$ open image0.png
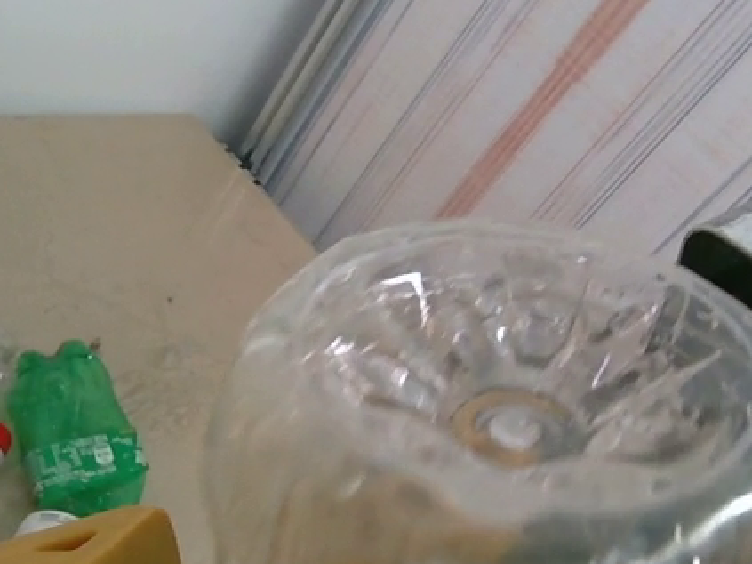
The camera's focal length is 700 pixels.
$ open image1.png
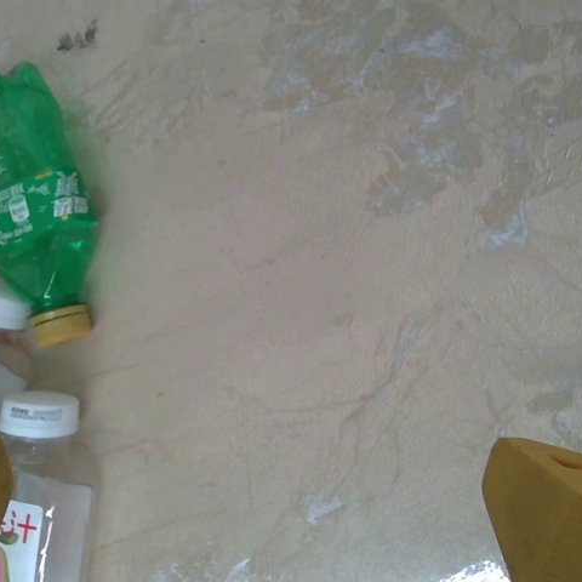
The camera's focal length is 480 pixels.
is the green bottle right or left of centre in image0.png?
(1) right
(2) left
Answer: 2
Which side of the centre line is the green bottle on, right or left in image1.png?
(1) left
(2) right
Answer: 1
